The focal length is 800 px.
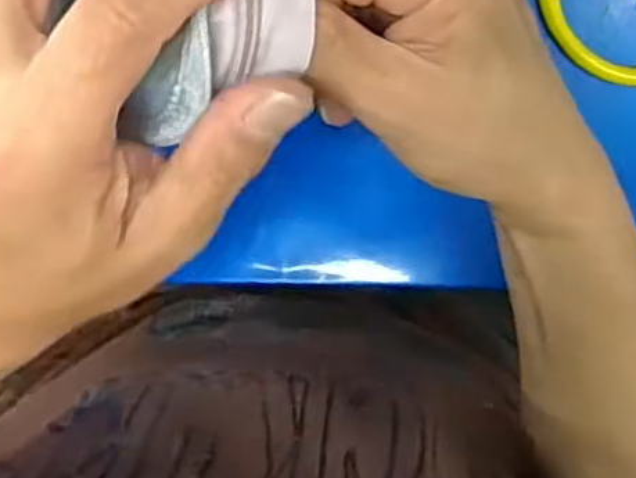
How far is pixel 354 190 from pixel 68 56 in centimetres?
23.5

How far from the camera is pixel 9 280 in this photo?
0.769 ft

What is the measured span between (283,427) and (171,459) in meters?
0.043

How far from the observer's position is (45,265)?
22.6 centimetres

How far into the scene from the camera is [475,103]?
0.228 metres

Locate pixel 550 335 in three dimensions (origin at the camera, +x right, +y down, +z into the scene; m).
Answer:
(0.091, 0.038, 0.308)

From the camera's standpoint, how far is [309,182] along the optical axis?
41.5cm

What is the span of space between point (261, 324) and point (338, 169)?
89 millimetres

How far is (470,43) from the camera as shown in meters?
0.221

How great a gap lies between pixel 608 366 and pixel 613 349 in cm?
1.0

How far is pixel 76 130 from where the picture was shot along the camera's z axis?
199mm

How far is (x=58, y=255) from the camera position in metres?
0.223

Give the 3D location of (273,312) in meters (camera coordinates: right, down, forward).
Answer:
(-0.022, 0.038, 0.453)

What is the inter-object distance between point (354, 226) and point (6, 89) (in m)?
0.238

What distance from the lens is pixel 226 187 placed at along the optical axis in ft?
0.715

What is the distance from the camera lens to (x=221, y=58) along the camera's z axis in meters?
0.213

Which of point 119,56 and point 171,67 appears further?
point 171,67

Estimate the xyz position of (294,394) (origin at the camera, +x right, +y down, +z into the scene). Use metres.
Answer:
(-0.008, 0.064, 0.352)

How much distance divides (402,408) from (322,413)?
0.033m
